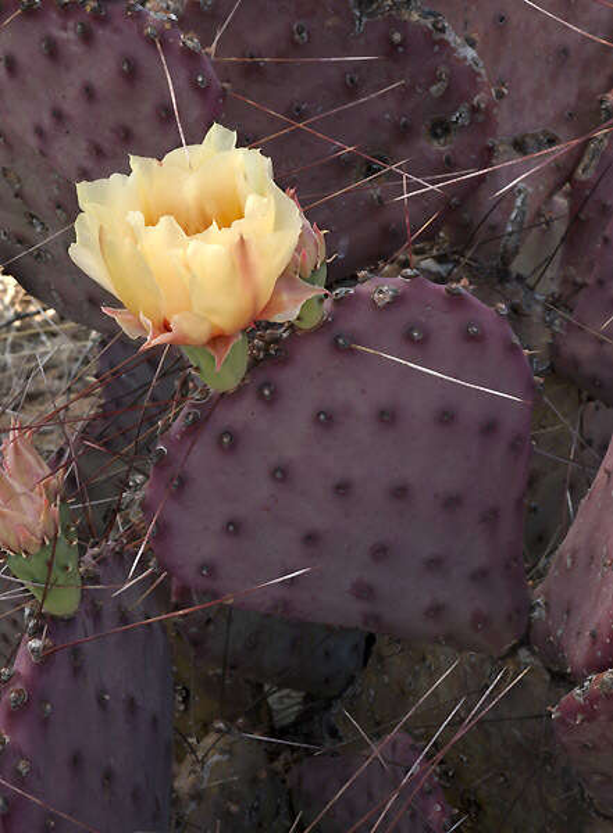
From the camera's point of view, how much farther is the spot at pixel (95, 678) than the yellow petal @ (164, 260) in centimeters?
10.3 centimeters.
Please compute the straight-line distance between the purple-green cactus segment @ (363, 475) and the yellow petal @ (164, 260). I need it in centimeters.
15.4 centimeters.
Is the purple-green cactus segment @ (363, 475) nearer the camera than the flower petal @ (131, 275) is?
No.
